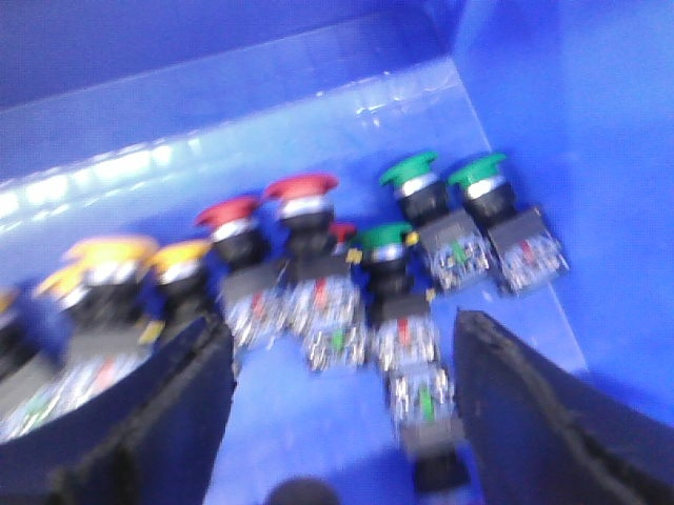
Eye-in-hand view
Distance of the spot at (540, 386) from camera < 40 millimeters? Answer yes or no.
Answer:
No
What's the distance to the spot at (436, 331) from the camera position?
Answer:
279 millimeters
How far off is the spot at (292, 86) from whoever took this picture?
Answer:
330 millimeters
